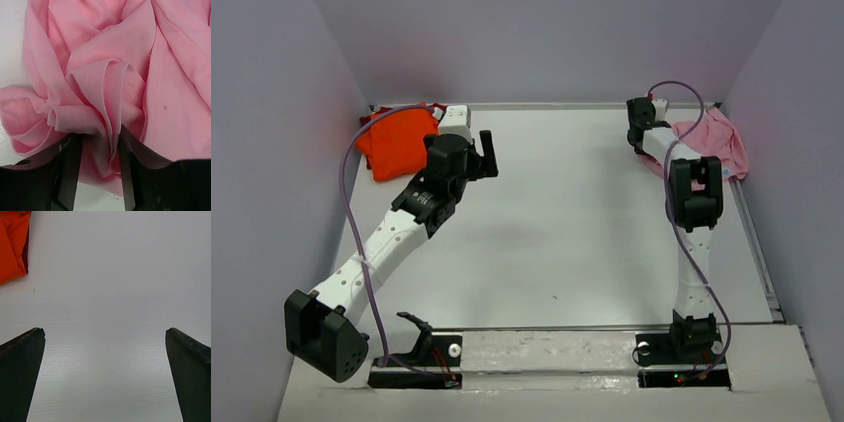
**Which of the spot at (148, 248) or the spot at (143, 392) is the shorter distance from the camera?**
The spot at (143, 392)

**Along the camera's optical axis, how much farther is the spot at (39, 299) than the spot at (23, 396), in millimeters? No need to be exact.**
284 millimetres

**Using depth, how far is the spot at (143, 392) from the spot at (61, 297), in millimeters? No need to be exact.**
219 millimetres

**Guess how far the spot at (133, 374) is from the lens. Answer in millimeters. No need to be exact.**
380 millimetres

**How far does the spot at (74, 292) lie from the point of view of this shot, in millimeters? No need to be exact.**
411 millimetres

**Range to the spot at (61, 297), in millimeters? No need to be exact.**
406 millimetres

